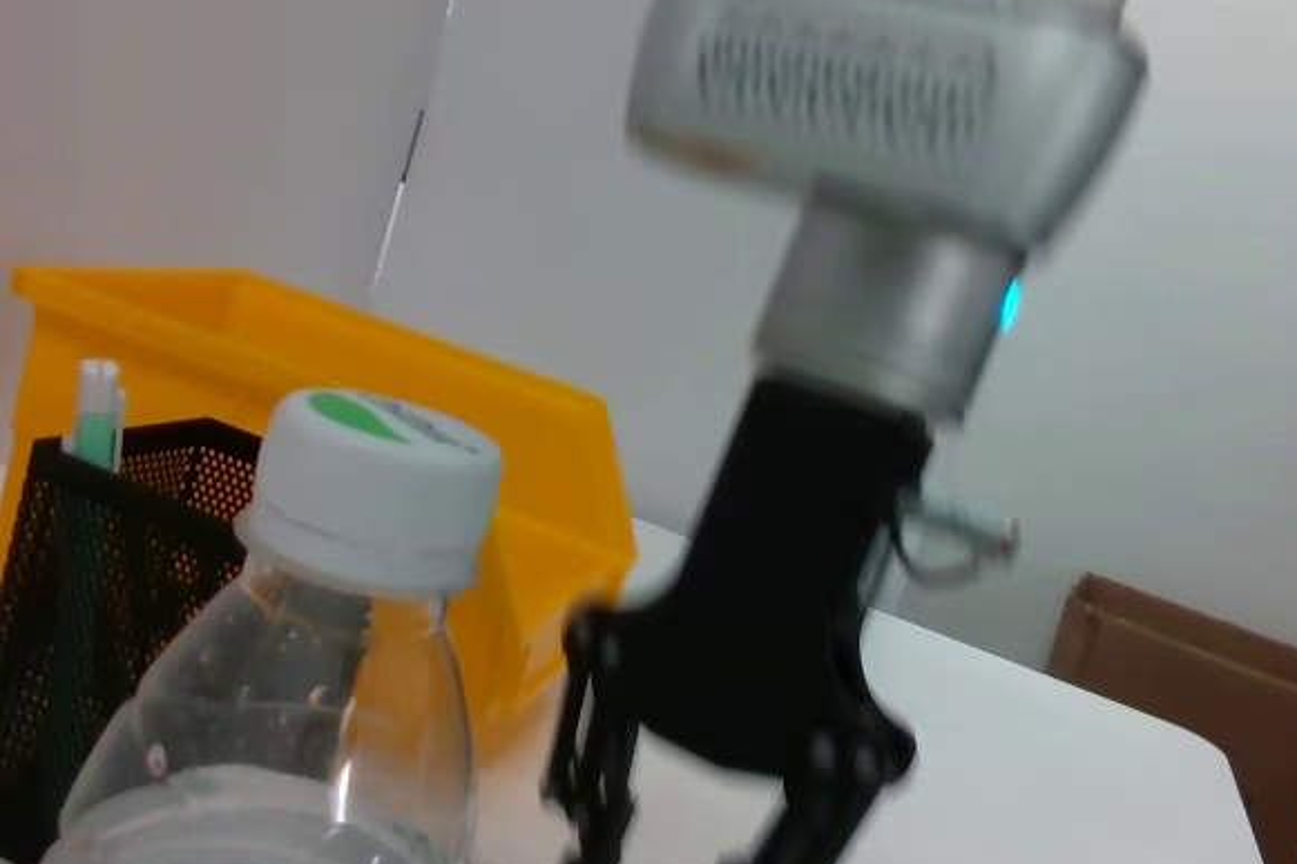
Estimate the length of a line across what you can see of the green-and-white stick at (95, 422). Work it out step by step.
Actual size ≈ 2.7 cm
Edges: (93, 464), (99, 359)
Size in the image = √((99 - 93)² + (464 - 359)²) = 105 px
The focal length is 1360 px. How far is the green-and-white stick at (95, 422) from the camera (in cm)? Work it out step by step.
Depth = focal length · actual size / size in the image = 1360 · 2.7 / 105 = 35.0 cm
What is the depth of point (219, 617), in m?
0.177
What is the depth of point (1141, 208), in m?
2.516
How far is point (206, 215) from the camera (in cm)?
71.0
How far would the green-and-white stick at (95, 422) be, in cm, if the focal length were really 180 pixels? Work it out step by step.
Depth = focal length · actual size / size in the image = 180 · 2.7 / 105 = 4.6 cm
